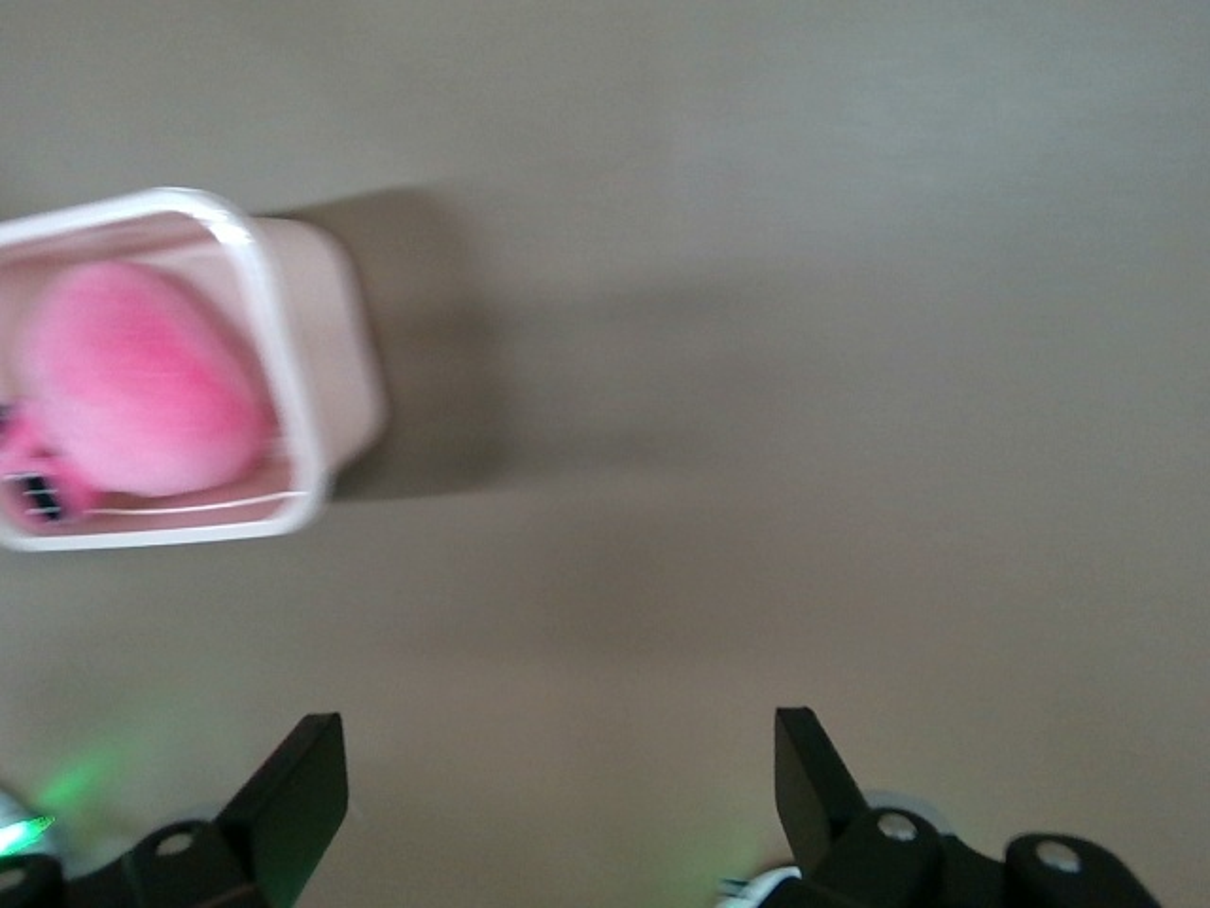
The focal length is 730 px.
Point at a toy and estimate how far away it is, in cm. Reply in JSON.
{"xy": [140, 401], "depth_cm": 52.0}
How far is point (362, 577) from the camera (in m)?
0.69
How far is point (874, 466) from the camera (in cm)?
55.0
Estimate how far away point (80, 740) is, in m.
0.87
